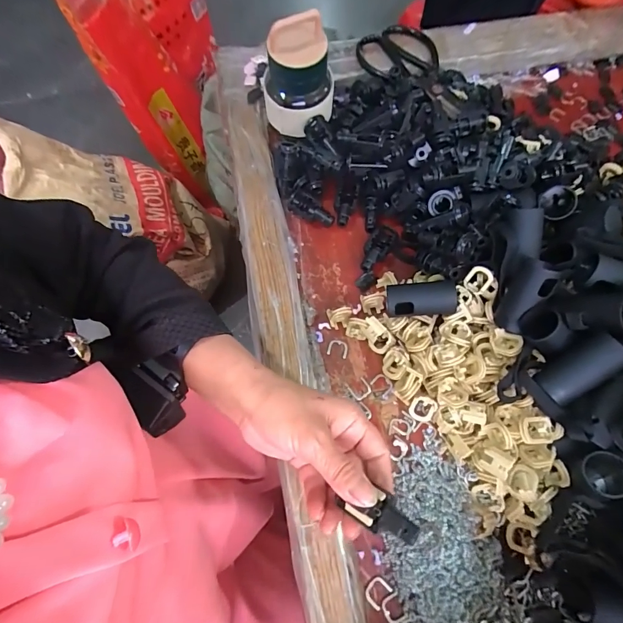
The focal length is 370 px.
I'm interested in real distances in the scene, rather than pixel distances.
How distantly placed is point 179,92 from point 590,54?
0.76 m

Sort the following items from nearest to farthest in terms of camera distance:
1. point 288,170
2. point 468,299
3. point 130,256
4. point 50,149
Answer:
1. point 130,256
2. point 468,299
3. point 288,170
4. point 50,149

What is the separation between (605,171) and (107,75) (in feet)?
2.79

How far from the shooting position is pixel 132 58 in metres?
0.74

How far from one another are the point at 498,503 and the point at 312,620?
0.17 metres

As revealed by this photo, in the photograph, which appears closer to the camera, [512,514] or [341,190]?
[512,514]

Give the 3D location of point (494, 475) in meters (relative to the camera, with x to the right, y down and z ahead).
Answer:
(0.148, 0.133, 0.302)

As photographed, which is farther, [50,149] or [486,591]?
[50,149]

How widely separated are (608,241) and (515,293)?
10.4 centimetres

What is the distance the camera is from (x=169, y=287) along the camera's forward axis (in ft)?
0.94

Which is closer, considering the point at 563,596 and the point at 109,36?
the point at 563,596

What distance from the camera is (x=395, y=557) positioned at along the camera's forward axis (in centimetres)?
30.3

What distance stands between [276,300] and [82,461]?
0.743ft

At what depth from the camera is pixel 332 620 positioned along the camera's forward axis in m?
0.28

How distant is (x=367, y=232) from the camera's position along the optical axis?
16.38 inches

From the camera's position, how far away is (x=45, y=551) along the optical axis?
15.1 centimetres

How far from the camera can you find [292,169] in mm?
407

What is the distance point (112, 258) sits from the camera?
28.0 centimetres

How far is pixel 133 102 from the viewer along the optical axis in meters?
0.80

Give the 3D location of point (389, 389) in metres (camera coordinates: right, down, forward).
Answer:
(0.074, 0.074, 0.358)

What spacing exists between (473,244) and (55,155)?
2.370 ft

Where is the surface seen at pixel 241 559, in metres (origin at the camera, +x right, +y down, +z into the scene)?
(-0.074, 0.261, 0.394)

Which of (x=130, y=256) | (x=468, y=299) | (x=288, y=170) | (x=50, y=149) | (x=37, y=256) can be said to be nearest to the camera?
(x=37, y=256)
